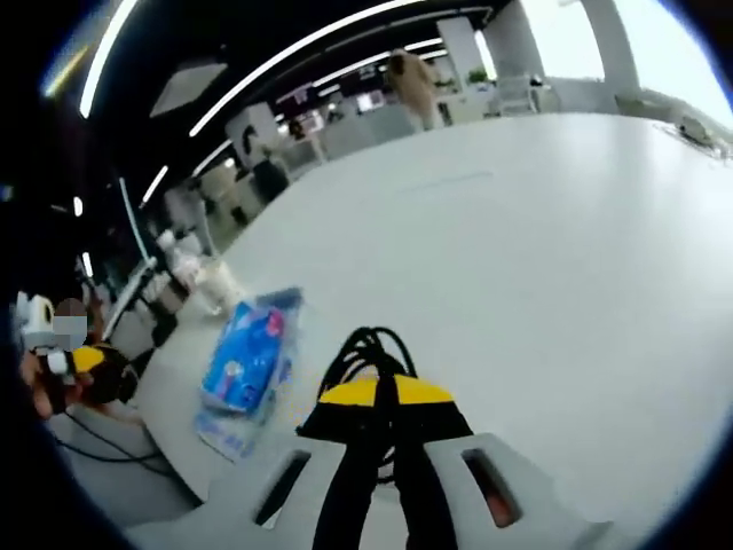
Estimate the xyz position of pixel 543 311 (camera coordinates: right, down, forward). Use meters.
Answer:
(0.141, 0.035, 0.169)

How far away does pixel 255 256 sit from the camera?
498 mm

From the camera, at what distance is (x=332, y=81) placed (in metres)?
2.767

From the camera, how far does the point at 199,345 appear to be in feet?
1.052

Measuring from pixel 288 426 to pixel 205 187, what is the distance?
502.4cm

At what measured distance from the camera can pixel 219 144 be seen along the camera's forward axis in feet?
11.261

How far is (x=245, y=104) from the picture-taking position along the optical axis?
303.8 centimetres

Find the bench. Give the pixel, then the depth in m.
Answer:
(550, 229), 0.232 m

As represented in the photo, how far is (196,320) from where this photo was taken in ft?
1.289

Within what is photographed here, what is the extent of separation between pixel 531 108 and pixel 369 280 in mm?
3364

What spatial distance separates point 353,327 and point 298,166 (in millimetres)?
2642

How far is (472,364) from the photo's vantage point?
16.5cm

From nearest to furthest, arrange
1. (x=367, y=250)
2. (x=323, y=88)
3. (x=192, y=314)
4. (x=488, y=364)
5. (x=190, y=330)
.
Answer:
(x=488, y=364) < (x=367, y=250) < (x=190, y=330) < (x=192, y=314) < (x=323, y=88)

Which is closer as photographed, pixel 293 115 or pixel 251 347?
pixel 251 347

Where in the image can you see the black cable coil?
(363,351)

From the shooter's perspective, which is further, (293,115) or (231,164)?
(231,164)

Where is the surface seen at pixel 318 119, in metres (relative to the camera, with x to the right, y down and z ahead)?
(-0.825, -2.151, 2.957)

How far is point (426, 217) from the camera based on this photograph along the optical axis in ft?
1.147

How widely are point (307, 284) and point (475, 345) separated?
0.778 ft
